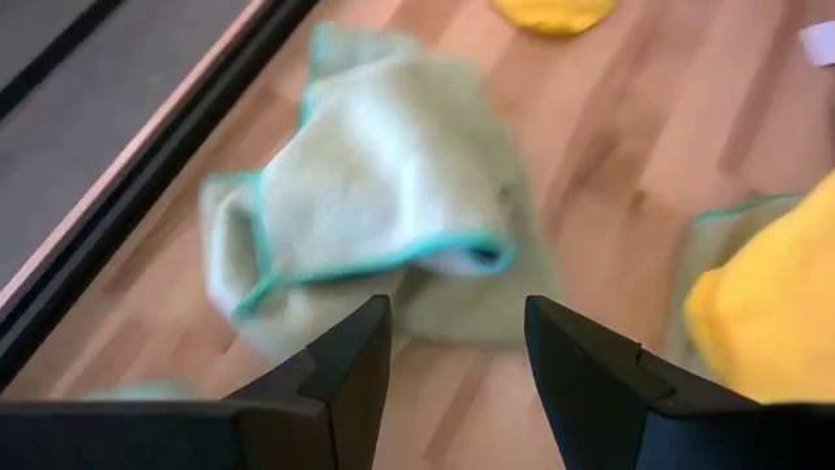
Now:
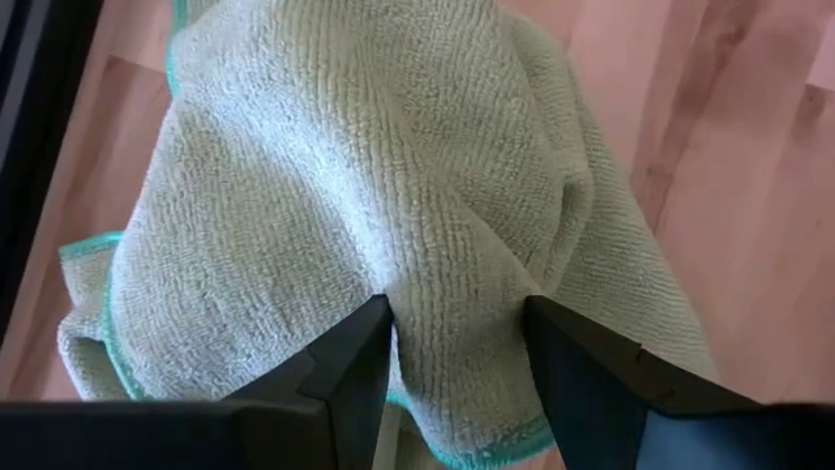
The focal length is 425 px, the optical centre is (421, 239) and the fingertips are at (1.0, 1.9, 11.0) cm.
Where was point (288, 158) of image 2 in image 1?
[376, 144]
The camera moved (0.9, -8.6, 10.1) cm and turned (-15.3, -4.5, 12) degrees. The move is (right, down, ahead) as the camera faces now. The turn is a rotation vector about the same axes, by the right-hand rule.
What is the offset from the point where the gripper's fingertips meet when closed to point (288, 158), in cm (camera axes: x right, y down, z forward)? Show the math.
Same point in image 1: (376, 144)
Lens distortion: small
With the camera's turn undone = (376, 144) rotated by (15.3, 4.5, -12) degrees = (374, 26)
Parallax in y = 26 − 158 = -132 px
Pixels from centre = 26 − 239 = -213 px
Depth = (focal length × move down − pixels from centre × move ahead) ÷ parallax = (425 × (-8.6) − (-213) × 10.1) ÷ (-132) = (-3655 − (-2151.3)) ÷ (-132) = -1503.7 ÷ (-132) = 11.4 cm
Right of the camera = (x − centre x) × depth ÷ focal length = (288 − 421) × 11.4 ÷ 425 = -3.6 cm
Down from the camera = (y − centre y) × depth ÷ focal length = (158 − 239) × 11.4 ÷ 425 = -2.2 cm
Offset = (right, down, depth) − fingertips = (-3.6, -2.2, 11.4) − (1.0, 1.9, 11.0) = (-4.6, -4.1, 0.4) cm
Between the fingers? no
